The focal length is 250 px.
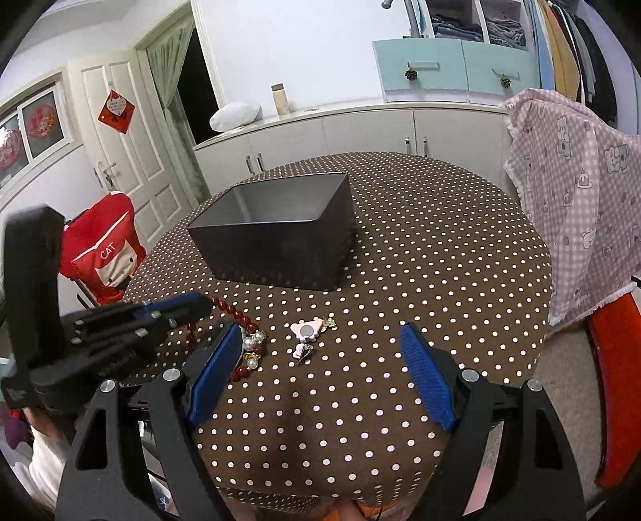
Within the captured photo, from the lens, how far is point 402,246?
22.8 centimetres

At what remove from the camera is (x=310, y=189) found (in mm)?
209

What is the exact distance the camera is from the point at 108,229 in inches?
28.89

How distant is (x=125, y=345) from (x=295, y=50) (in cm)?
157.5

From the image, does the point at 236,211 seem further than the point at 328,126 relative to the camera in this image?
No

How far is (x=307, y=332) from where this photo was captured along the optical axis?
170 millimetres

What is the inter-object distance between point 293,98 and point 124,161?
1343 millimetres

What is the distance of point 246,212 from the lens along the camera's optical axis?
7.87 inches

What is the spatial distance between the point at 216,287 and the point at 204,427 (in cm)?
14.5

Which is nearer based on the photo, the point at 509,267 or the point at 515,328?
the point at 515,328

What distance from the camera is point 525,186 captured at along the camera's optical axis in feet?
2.280

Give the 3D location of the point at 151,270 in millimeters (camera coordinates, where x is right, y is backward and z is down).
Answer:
(-247, -302, 14)

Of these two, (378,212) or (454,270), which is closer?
(454,270)

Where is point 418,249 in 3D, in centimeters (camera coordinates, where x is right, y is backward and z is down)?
(9.2, -22.0, -1.1)

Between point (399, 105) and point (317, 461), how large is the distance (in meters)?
1.014

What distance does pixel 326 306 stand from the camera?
192 mm

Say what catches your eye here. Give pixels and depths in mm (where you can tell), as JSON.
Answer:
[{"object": "round table", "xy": [441, 261], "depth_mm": 200}, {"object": "pink checked cover", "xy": [581, 192]}, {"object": "smaller clip", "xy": [306, 353], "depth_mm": 158}, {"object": "pink hair clip", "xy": [307, 332], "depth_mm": 170}, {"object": "necklace", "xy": [236, 317]}, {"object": "red chair", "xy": [100, 253]}]

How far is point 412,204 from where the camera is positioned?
0.928 feet
